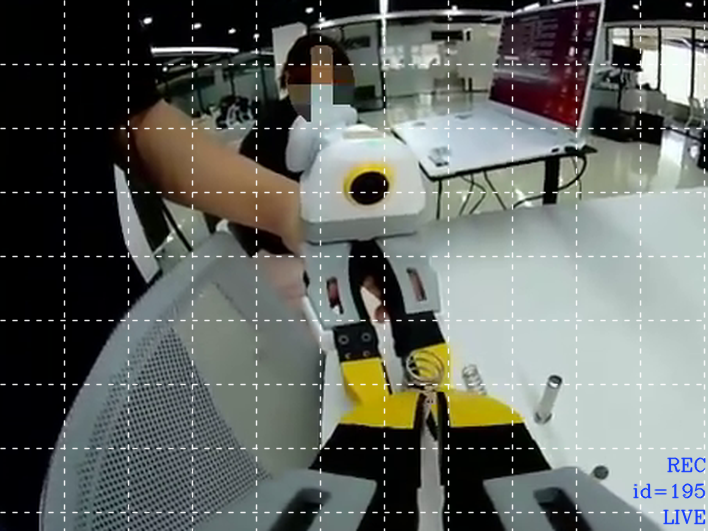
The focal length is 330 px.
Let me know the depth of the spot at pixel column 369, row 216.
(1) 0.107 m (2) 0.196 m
(2)
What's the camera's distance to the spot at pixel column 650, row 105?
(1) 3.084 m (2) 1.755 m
(1)
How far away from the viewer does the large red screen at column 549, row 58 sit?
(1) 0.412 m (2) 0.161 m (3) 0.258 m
(1)
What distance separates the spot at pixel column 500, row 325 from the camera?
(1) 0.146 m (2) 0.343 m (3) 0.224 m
(2)
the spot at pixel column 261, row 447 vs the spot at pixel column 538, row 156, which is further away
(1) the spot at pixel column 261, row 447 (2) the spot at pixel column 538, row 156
(2)
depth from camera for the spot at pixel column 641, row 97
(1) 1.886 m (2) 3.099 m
(2)
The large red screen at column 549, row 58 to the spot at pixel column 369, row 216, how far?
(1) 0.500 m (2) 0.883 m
(1)
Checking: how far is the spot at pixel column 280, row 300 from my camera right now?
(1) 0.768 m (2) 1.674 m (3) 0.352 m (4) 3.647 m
(3)
